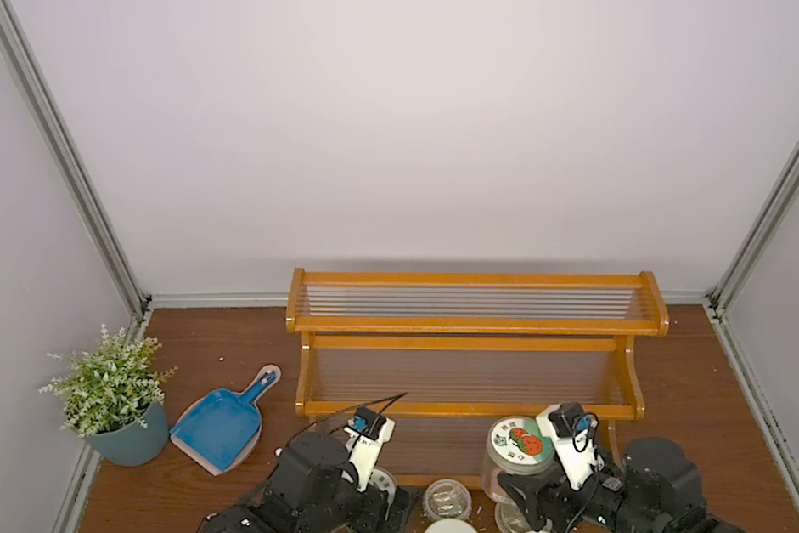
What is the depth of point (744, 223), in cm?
112.1
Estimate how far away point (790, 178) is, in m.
1.02
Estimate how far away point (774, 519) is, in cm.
94.2
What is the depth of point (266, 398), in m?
1.07
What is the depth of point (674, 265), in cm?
119.6
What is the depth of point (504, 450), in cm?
75.8
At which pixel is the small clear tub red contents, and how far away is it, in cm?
(445, 498), 89.4 cm
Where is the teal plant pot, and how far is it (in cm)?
(137, 443), 91.5 cm
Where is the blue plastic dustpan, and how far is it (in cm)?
(219, 428), 104.8 cm
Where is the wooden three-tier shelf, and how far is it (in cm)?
(413, 349), 95.9 cm
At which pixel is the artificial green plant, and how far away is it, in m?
(109, 384), 0.890 m
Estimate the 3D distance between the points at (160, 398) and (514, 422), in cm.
52.2
